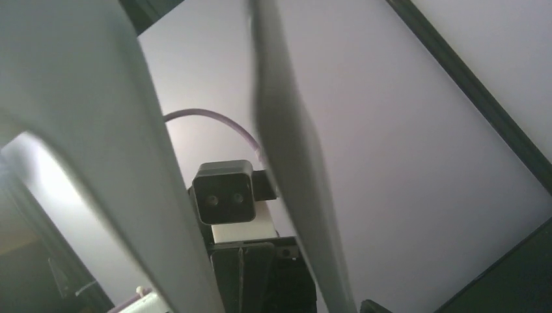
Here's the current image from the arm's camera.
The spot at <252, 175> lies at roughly 206 mm from the camera.
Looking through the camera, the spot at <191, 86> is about 672 mm away.
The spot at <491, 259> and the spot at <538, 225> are 135 mm apart.
